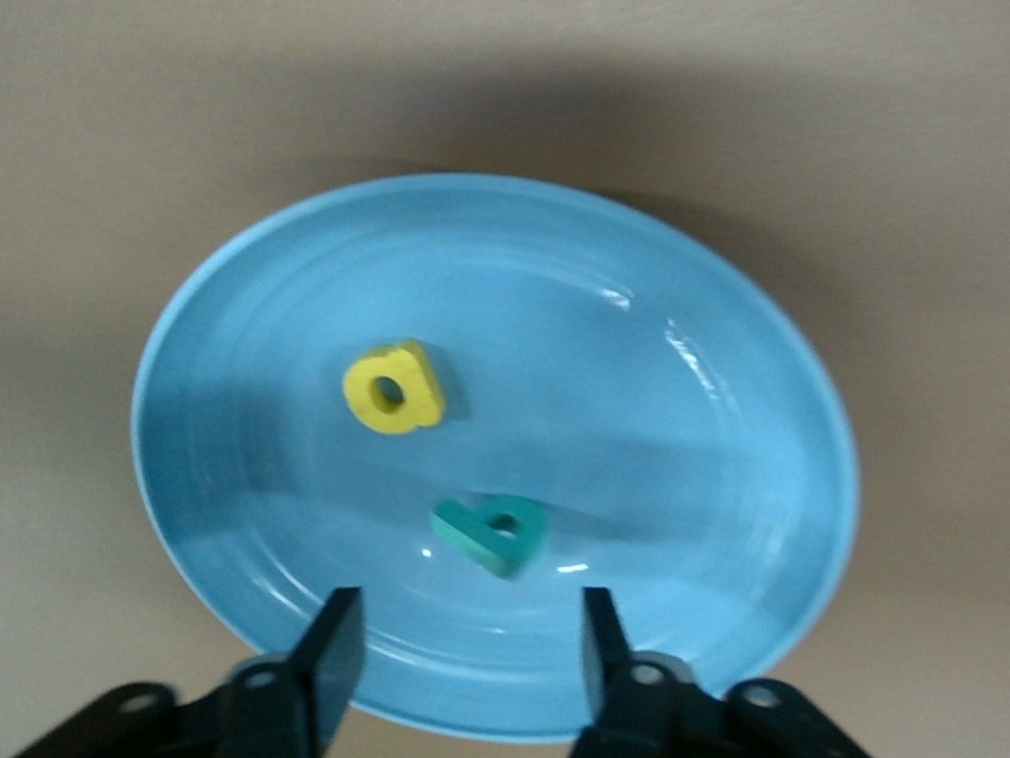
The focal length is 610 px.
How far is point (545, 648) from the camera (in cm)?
21.6
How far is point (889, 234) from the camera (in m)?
0.145
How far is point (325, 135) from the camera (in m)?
0.147
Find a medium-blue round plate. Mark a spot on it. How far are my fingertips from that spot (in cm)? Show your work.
Where the fingertips would meet: pixel (471, 617), depth ≈ 16.4 cm
Medium-blue round plate: pixel (725, 474), depth ≈ 17.4 cm
Ahead = object depth - fingertip depth = 17.4 - 16.4 = 1.0 cm
Right of the fingertips ≈ 7.2 cm
Down from the fingertips ≈ -3.7 cm
Total distance = √(ahead² + right² + down²) = √(1.0² + 7.2² + (-3.7)²) = 8.2 cm
